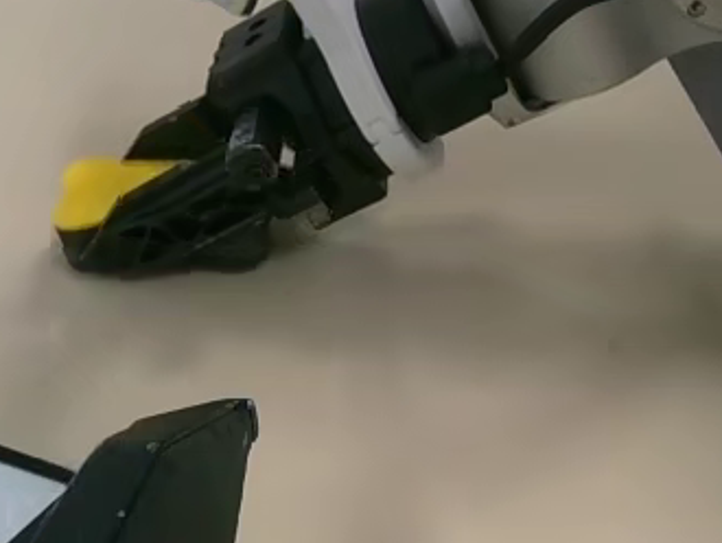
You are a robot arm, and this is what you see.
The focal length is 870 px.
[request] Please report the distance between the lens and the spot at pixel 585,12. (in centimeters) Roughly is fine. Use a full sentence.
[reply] The spot at pixel 585,12 lies at roughly 24 cm from the camera.
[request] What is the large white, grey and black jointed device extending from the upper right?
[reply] A robotic arm
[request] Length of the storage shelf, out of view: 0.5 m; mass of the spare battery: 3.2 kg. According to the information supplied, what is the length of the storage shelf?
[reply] The storage shelf is 0.5 m long.
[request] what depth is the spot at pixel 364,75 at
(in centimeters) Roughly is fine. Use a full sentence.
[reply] Relative to the camera, the spot at pixel 364,75 sits at a depth of 26 cm.
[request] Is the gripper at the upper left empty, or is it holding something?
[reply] Holding something
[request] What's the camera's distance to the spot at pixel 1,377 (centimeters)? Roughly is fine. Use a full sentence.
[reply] As far as I can tell, the spot at pixel 1,377 is 28 cm from the camera.
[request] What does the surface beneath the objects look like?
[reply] It is a plain, smooth beige surface with soft shadows across it.
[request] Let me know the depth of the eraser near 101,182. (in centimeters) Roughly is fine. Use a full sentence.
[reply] The eraser near 101,182 has a depth from the camera of 32 cm.
